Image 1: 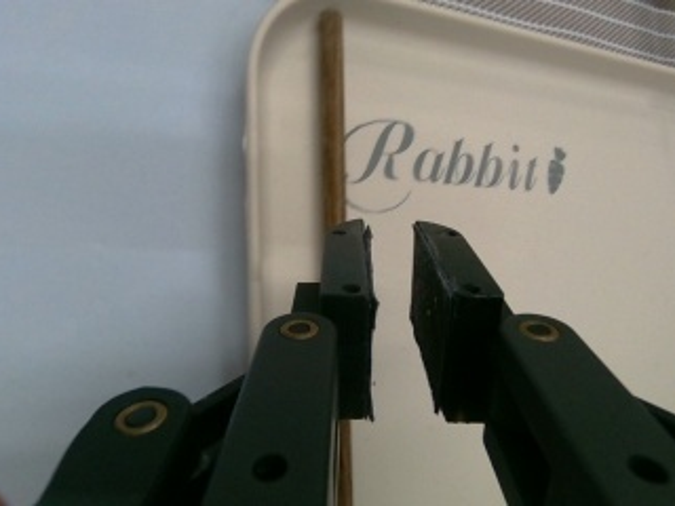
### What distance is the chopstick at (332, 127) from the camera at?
Approximately 143 millimeters

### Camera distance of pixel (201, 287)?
Approximately 127 millimeters

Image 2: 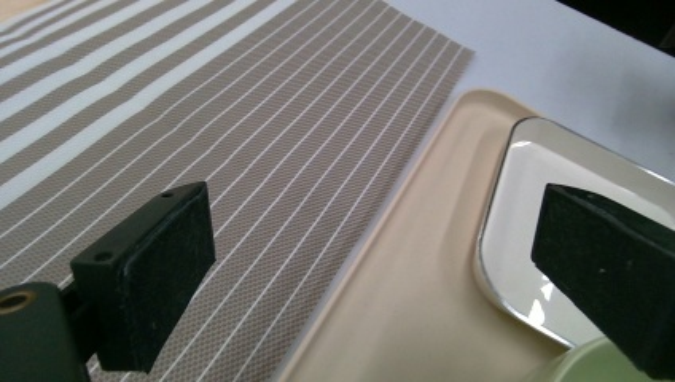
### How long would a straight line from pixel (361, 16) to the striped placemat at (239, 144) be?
Approximately 175 millimeters

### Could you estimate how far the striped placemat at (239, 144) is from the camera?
Approximately 205 millimeters

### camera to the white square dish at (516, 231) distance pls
Approximately 211 millimeters

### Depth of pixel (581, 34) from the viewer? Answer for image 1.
Approximately 197 millimeters

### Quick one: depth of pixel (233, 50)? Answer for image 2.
Approximately 245 millimeters

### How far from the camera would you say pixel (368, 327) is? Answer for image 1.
Approximately 77 millimeters

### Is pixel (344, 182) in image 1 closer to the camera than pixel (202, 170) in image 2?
Yes

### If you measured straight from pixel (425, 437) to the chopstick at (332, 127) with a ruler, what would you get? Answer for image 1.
Approximately 102 millimeters

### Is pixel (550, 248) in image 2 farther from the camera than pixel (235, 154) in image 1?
No

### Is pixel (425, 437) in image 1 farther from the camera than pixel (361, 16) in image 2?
No

